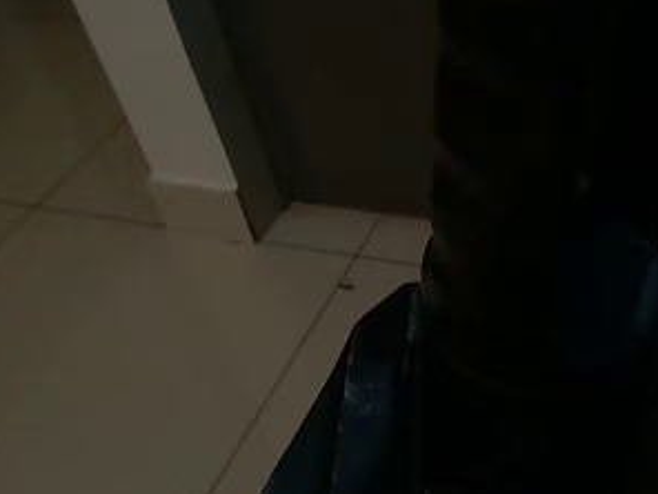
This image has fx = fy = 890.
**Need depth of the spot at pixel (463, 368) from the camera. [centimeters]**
Maybe 7.9 cm.

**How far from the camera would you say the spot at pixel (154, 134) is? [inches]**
Estimated at 44.5 in.

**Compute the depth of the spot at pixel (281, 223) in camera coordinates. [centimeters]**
About 120.0 cm.

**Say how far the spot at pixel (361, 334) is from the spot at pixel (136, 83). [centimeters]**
I'd say 103.5 cm.

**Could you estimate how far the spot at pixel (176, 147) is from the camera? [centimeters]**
Looks like 112.9 cm.

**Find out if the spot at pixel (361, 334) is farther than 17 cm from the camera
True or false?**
false

